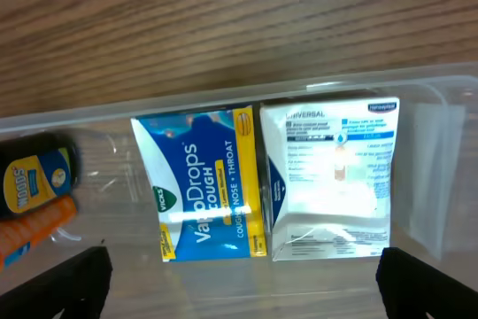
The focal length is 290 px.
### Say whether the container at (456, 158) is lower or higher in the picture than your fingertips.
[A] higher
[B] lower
[A] higher

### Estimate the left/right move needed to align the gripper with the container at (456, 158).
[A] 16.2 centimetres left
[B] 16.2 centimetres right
[B] 16.2 centimetres right

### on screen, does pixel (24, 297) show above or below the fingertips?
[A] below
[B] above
[A] below

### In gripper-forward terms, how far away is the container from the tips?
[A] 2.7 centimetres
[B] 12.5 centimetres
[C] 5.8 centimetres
[B] 12.5 centimetres

